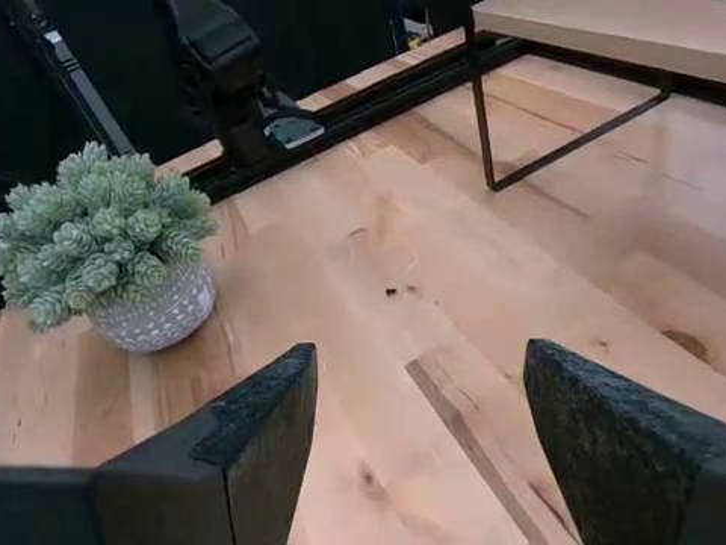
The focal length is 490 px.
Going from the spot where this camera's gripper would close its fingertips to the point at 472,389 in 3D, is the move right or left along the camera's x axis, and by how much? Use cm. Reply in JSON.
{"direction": "right", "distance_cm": 5.1}

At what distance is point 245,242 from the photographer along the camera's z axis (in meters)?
0.477

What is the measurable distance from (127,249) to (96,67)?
104.5 cm

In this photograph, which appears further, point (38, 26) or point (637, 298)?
point (38, 26)

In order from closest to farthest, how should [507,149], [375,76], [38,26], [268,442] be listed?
[268,442]
[507,149]
[375,76]
[38,26]

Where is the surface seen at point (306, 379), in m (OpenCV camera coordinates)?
(-0.011, 0.020, 0.091)

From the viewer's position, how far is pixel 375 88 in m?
0.623

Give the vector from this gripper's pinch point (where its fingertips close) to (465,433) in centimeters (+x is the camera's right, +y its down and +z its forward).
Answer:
(4.3, 6.9, 15.6)

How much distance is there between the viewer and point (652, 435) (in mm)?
64

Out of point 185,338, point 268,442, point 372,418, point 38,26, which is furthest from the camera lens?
point 38,26

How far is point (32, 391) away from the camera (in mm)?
409

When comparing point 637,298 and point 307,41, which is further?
point 307,41

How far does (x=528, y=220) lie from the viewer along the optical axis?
0.380m

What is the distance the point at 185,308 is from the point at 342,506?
0.192 metres

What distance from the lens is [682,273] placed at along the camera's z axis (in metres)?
0.299

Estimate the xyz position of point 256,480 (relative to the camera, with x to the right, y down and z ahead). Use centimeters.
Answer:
(-1.5, 2.8, 6.7)

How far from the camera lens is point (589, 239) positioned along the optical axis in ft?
1.128

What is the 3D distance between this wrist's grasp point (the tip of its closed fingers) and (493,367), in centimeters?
19.6

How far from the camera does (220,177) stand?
558mm

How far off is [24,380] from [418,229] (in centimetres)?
36.1

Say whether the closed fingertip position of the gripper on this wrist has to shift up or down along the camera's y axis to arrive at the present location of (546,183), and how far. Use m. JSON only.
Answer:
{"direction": "up", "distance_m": 0.093}

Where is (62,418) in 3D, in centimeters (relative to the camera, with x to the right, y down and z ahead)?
(-22.7, 11.1, 37.2)

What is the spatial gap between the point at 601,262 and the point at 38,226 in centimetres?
37.0

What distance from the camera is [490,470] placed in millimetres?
246

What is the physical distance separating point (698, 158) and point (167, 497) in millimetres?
450

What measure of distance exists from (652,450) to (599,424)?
0.040ft

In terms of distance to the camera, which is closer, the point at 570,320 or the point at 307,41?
the point at 570,320
